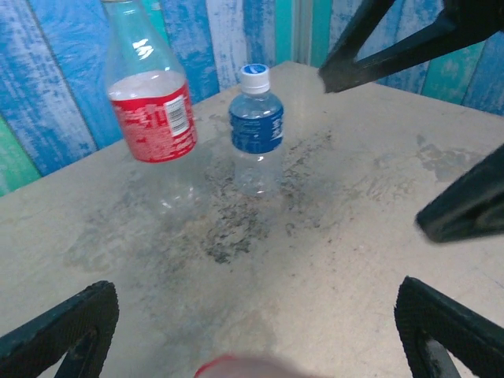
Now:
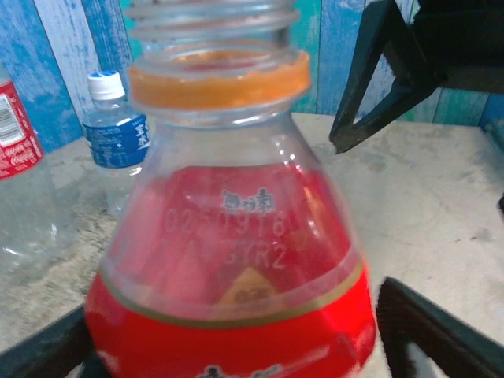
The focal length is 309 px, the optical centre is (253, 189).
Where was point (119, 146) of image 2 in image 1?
[256, 136]
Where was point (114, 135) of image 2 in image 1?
[254, 127]
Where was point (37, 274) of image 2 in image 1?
[177, 225]
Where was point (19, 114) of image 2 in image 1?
[187, 109]
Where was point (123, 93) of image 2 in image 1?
[268, 88]
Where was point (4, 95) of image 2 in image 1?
[180, 96]
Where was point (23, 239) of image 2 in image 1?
[170, 193]
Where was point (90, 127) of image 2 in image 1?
[236, 117]
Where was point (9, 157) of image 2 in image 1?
[176, 144]
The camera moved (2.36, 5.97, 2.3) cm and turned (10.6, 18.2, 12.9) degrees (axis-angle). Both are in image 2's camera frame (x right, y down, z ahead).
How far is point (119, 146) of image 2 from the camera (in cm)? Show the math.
Match in image 1: (256, 136)
Lens distortion: small
Corrected for the turn = (256, 136) rotated by (-10.6, -18.2, -12.9) degrees = (150, 205)
Disparity in y = 205 − 146 = 59 px
Pixels from centre = 205 − 189 = 16 px
Depth = (focal length × move down − pixels from centre × move ahead) / disparity = (309 × 5.97 − 16 × 2.3) / 59 = (1844.73 − 36.8) / 59 = 1807.93 / 59 = 30.6 cm
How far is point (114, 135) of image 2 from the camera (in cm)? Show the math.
Match in image 1: (254, 127)
Lens distortion: small
Corrected for the turn = (254, 127) rotated by (-10.6, -18.2, -12.9) degrees = (146, 196)
Disparity in y = 196 − 135 = 61 px
Pixels from centre = 196 − 189 = 7 px
Depth = (focal length × move down − pixels from centre × move ahead) / disparity = (309 × 5.97 − 7 × 2.3) / 61 = (1844.73 − 16.1) / 61 = 1828.63 / 61 = 30.0 cm
